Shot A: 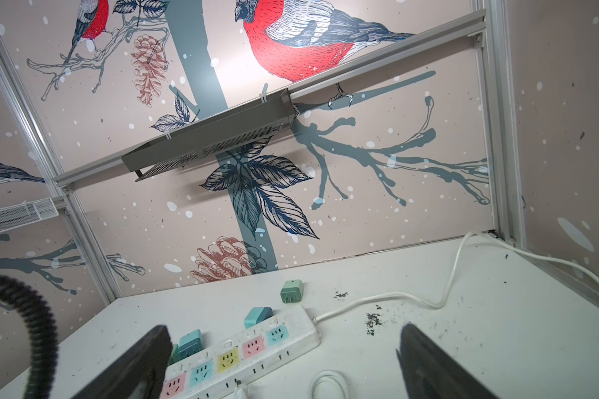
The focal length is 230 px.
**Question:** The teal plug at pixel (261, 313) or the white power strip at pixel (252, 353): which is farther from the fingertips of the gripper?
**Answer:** The teal plug

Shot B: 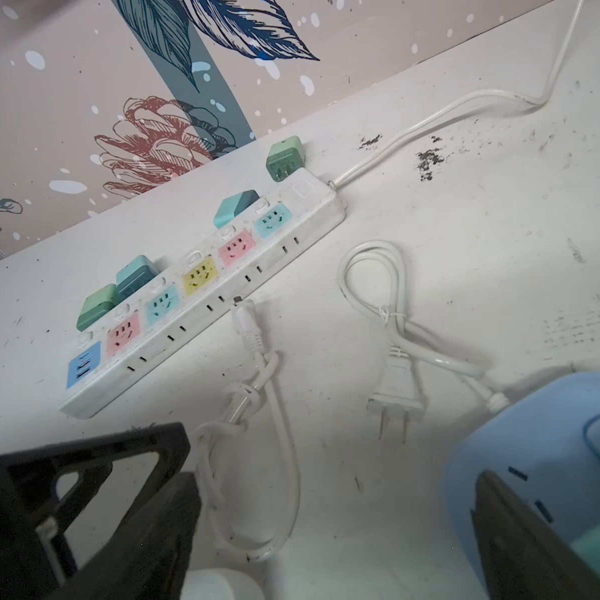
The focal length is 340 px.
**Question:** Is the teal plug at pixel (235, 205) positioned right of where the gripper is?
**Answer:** No

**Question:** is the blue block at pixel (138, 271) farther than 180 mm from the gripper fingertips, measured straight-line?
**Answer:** Yes

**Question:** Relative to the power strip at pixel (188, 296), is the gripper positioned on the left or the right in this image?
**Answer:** Right

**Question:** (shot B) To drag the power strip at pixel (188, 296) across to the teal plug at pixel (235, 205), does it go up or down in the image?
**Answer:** Up

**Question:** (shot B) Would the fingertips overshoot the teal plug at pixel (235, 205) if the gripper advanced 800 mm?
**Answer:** Yes

